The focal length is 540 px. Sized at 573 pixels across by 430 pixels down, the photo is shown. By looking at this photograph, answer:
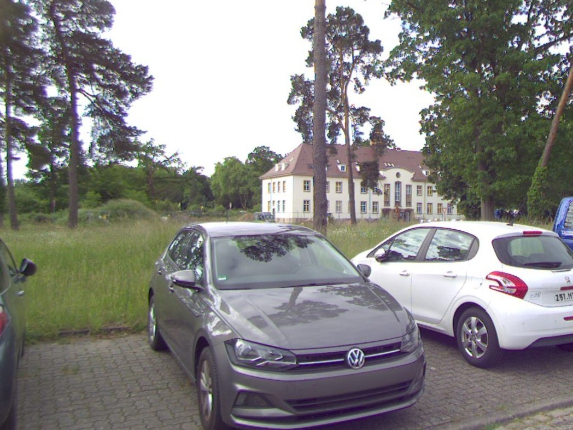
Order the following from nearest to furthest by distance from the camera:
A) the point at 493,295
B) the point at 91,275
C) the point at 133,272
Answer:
the point at 493,295
the point at 91,275
the point at 133,272

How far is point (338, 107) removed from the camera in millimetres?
55327

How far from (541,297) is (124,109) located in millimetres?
45975

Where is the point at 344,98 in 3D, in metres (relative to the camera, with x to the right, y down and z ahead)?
(5.85, -11.07, 52.95)

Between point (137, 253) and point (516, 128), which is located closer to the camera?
point (137, 253)

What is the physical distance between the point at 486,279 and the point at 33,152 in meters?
50.2

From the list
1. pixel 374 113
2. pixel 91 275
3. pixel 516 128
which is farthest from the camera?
pixel 374 113

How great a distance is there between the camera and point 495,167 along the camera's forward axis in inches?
1740

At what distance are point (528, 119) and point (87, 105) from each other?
118ft

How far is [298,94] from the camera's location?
53.3 metres

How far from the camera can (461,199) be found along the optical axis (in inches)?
2519

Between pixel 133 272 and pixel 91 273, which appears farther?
pixel 133 272

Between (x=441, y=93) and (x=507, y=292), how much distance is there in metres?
37.7

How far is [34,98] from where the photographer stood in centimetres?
4722

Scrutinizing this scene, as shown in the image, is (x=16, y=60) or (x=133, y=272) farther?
(x=16, y=60)

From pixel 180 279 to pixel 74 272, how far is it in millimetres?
5509

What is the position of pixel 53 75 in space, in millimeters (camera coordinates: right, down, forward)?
(-16677, -9764, 41870)

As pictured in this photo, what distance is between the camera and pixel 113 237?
1179cm

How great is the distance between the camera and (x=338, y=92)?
5564 cm

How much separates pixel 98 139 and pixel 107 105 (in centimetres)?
434

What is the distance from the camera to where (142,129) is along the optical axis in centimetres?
4766

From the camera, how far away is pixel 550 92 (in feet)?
129

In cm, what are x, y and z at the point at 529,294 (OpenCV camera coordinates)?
(247, 78, 521)
